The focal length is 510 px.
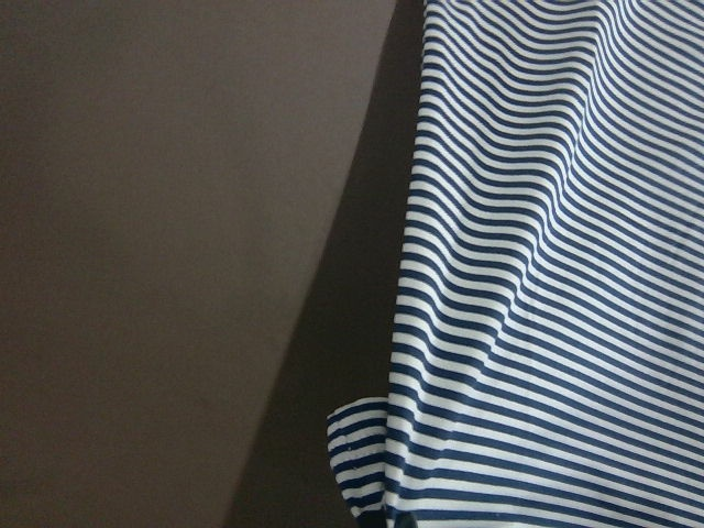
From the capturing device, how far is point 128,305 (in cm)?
19.5

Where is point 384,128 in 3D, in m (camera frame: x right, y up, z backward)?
(0.014, 0.061, -0.225)

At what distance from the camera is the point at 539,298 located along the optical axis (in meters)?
0.23

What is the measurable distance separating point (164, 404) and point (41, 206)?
0.09 meters

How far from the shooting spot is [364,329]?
0.704 ft

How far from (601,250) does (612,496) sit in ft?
0.37

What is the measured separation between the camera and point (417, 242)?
7.76 inches

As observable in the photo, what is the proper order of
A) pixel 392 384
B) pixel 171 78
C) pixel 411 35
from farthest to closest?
pixel 411 35, pixel 171 78, pixel 392 384

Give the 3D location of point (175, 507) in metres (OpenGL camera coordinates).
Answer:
(-0.066, -0.090, -0.191)

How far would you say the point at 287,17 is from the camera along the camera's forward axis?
0.716 feet

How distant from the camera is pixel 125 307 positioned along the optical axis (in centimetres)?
19.5

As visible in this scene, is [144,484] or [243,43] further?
[243,43]

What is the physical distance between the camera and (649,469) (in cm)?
22.8

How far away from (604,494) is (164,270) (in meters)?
0.20

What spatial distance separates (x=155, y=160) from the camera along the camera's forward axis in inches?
7.88

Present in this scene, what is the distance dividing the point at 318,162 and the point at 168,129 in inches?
2.39

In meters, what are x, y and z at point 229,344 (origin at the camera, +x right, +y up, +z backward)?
(-0.049, -0.031, -0.202)

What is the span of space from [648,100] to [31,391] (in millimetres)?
335

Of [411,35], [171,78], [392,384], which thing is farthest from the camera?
[411,35]

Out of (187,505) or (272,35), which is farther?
(272,35)

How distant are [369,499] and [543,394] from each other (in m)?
0.10

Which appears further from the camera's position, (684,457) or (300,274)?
(684,457)

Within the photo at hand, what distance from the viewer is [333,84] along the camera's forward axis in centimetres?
22.1
